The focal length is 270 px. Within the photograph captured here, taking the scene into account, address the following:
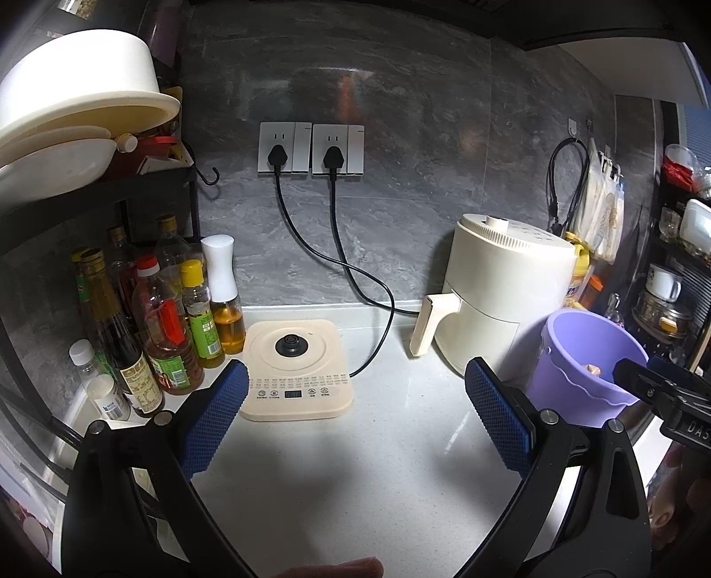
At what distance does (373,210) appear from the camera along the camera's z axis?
0.480 m

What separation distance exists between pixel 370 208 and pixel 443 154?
0.178 m

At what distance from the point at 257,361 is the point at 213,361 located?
87mm

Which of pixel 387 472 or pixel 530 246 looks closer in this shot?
pixel 387 472

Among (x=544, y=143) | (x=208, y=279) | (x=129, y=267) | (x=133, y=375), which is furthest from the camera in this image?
(x=544, y=143)

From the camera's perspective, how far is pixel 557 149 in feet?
1.571

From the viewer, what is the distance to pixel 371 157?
43.7cm

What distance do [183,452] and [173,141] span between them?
0.369 metres

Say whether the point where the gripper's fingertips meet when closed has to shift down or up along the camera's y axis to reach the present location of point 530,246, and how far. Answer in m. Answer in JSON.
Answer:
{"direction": "up", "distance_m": 0.088}

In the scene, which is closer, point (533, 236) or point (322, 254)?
point (533, 236)

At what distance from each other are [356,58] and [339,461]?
612 millimetres

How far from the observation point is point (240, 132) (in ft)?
1.220

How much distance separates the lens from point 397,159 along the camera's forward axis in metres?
0.446

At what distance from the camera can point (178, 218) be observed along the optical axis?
0.392 meters

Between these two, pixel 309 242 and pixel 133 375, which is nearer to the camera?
pixel 133 375

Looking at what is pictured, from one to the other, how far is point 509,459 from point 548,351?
0.921 ft

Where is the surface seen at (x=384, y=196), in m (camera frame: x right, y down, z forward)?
(0.053, -0.160, 0.472)

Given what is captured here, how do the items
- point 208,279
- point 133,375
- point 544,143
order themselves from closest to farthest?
1. point 133,375
2. point 208,279
3. point 544,143

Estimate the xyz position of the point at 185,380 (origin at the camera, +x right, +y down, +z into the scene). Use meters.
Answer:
(-0.259, 0.147, 0.344)

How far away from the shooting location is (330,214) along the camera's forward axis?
1.521 feet

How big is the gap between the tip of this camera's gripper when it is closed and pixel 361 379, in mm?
324

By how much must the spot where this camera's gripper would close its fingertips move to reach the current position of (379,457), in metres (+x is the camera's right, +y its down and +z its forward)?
(0.032, 0.185, 0.169)

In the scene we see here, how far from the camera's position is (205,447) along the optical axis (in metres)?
0.066

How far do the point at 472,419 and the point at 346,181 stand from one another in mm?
440

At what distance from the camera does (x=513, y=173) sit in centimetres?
49.4

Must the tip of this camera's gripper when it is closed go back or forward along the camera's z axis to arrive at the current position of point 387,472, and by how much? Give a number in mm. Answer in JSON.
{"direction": "forward", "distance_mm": 148}

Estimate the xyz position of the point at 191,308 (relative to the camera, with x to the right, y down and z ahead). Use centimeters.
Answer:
(-25.1, 3.6, 36.8)
